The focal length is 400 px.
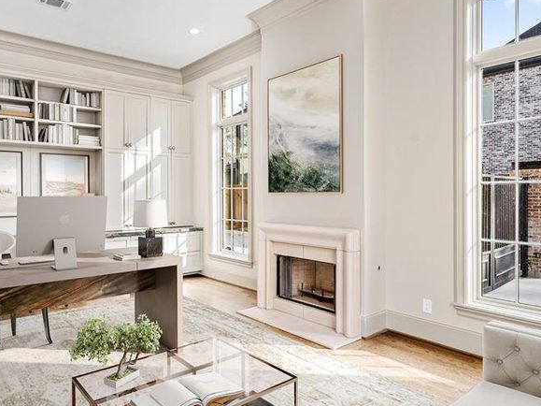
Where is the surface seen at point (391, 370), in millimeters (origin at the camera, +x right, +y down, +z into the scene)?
(807, 1151, 2927)

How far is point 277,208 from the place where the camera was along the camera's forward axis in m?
4.31

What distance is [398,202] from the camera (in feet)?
12.0

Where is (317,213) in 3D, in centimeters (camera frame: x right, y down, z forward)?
(42, 10, 392)

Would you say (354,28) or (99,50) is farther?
(99,50)

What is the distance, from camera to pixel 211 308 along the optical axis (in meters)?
4.25

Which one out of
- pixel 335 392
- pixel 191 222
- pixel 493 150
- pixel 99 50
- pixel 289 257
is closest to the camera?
pixel 335 392

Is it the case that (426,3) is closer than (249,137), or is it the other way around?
(426,3)

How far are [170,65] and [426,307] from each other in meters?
4.65

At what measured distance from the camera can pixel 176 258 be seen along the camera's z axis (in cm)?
301

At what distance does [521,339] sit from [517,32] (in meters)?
2.29

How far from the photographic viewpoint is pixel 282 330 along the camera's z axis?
364 cm

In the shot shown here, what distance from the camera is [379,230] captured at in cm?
373

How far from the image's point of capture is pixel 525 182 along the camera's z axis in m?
3.10

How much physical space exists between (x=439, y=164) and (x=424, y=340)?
145 cm

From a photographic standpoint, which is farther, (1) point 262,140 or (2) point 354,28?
(1) point 262,140

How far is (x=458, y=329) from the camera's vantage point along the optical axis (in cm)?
332

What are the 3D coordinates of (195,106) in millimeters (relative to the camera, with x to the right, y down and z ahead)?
(-1142, -1460, 5922)

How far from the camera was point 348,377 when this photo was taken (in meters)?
2.78

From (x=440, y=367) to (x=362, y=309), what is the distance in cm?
74

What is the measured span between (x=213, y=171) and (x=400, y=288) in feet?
9.85

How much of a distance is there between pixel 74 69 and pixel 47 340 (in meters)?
3.52

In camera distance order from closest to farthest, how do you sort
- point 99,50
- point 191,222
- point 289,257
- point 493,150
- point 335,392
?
point 335,392 < point 493,150 < point 289,257 < point 99,50 < point 191,222
